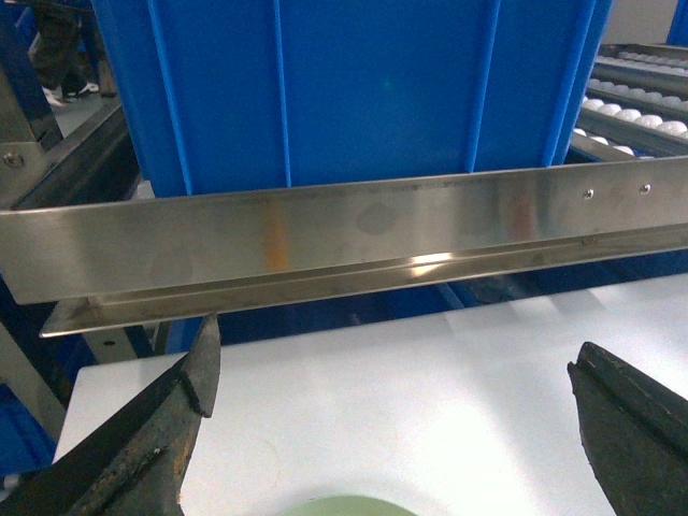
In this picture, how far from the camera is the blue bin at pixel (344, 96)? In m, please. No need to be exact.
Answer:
0.28 m
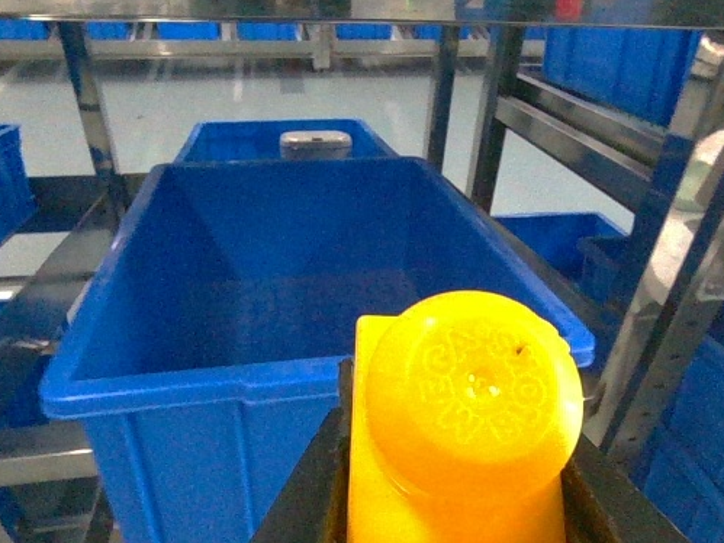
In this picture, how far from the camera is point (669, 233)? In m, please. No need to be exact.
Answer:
0.55 m
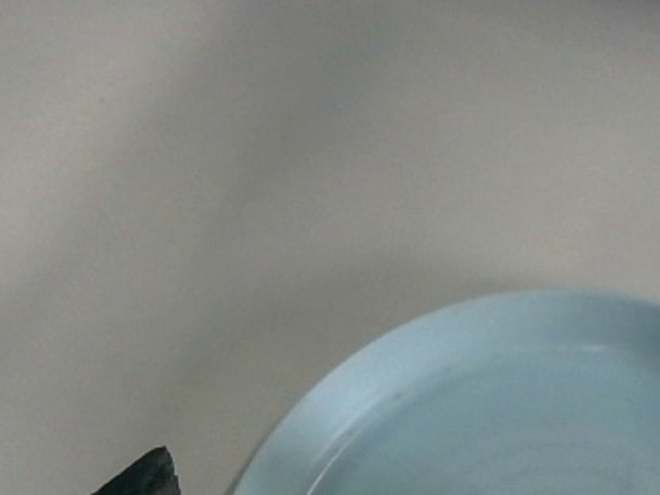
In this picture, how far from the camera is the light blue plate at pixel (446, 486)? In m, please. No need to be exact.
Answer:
0.21 m
